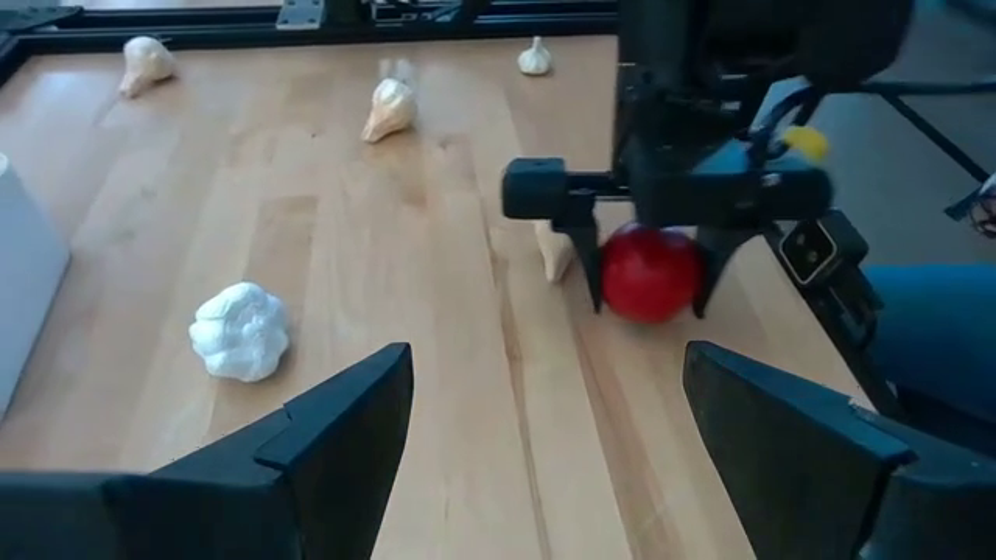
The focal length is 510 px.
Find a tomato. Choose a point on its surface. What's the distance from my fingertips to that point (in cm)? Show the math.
Where the fingertips would meet: at (548, 373), depth ≈ 11.0 cm
Tomato: at (649, 276), depth ≈ 32.4 cm
Ahead = object depth - fingertip depth = 32.4 - 11.0 = 21.4 cm
Right of the fingertips ≈ 8.5 cm
Down from the fingertips ≈ -2.5 cm
Total distance = √(ahead² + right² + down²) = √(21.4² + 8.5² + (-2.5)²) = 23.2 cm
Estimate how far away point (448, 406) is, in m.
0.32
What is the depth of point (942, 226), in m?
1.66
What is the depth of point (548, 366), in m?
0.34
